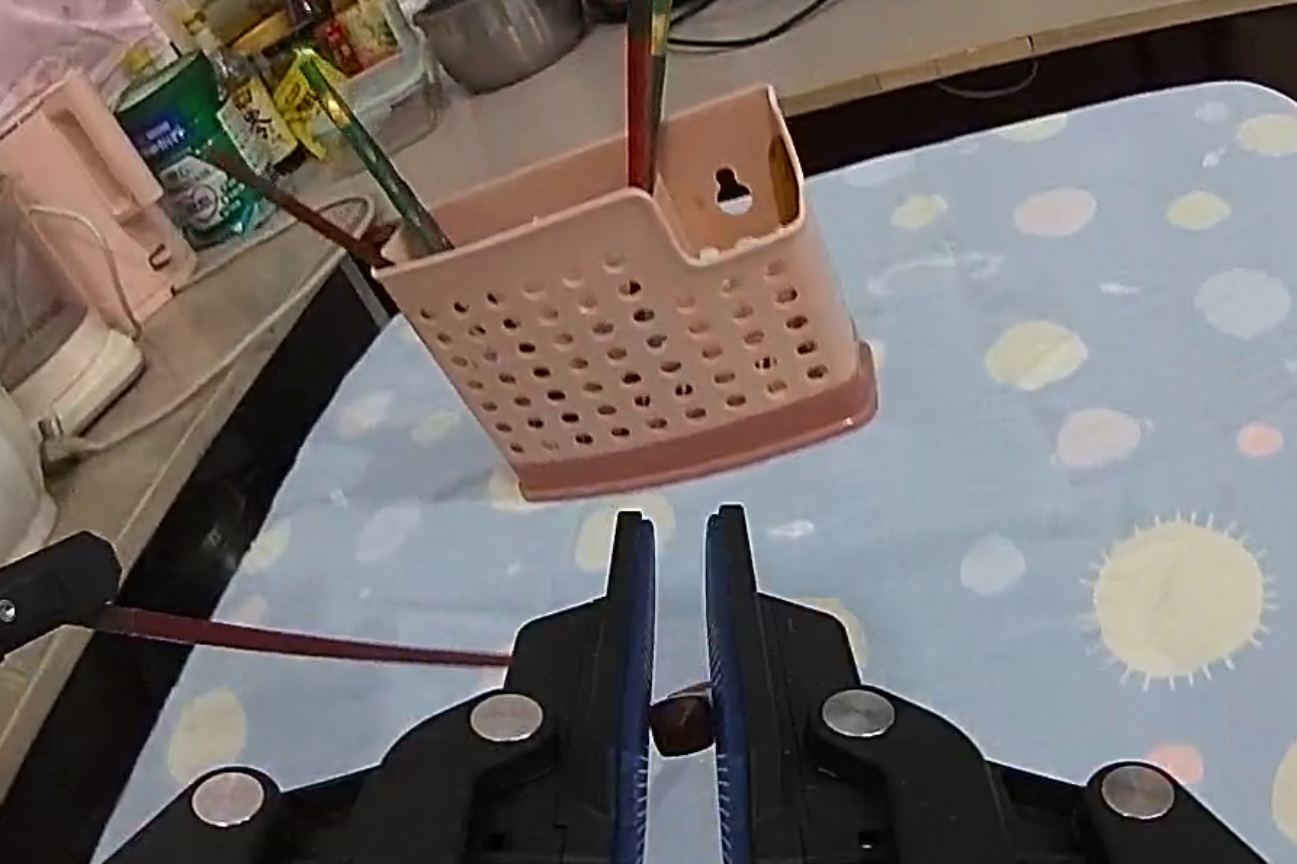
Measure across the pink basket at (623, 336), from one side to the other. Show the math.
Actual span ≈ 15.7 cm
Edge pixels: (566, 156), (681, 478)
Span in the image = √((681 − 566)² + (478 − 156)²) = 342 px
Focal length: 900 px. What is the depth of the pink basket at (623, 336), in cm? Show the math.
Depth = focal length × actual span ÷ span in the image = 900 × 15.7 ÷ 342 = 41.3 cm
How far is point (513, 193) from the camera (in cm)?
41.2
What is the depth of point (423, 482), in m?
0.497
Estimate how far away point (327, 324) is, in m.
0.778
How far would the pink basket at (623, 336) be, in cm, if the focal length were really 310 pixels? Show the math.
Depth = focal length × actual span ÷ span in the image = 310 × 15.7 ÷ 342 = 14.2 cm
